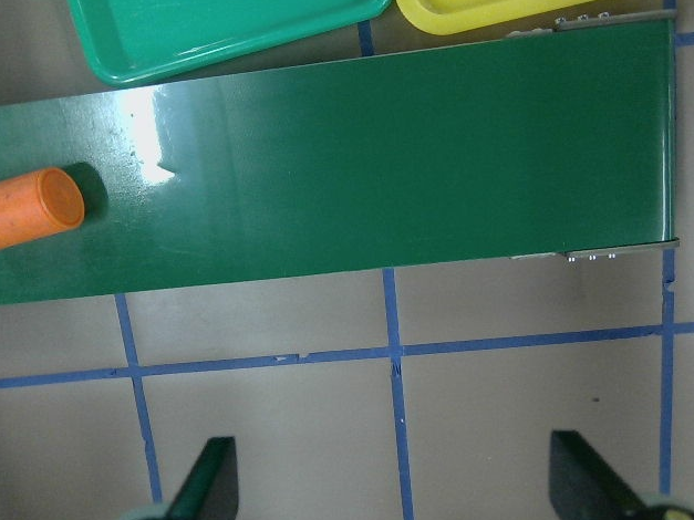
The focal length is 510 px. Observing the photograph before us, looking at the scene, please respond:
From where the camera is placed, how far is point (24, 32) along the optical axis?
1.418 feet

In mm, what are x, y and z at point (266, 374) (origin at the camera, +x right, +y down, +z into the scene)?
(-75, 107, 480)

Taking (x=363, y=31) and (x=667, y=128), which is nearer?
(x=667, y=128)

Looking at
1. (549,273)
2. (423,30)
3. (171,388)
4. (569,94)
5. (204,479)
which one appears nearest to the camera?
(204,479)

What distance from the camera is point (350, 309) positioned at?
46.2 cm

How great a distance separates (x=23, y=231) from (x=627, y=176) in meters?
0.42

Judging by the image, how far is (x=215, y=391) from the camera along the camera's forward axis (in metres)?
0.49

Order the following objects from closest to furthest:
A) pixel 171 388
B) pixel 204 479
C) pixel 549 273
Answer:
pixel 204 479
pixel 549 273
pixel 171 388

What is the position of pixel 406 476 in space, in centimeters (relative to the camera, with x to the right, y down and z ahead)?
(5.7, 20.7, 49.2)

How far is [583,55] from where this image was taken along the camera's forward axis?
34.4cm

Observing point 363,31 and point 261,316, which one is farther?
point 261,316

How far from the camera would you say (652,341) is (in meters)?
0.45

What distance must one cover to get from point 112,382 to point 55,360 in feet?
0.19

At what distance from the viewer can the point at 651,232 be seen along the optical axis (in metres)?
0.36

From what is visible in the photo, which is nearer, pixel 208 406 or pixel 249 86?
pixel 249 86

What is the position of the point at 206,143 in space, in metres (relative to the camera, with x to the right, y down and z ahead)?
(-0.101, -0.084, 0.372)

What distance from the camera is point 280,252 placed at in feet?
1.25

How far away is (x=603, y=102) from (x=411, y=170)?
0.14 metres

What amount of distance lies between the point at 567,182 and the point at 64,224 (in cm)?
35.5

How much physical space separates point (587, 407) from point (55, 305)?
49.8 cm

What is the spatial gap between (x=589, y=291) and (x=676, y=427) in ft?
0.51

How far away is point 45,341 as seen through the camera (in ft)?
1.60

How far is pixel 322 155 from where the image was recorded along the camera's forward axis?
1.207 feet
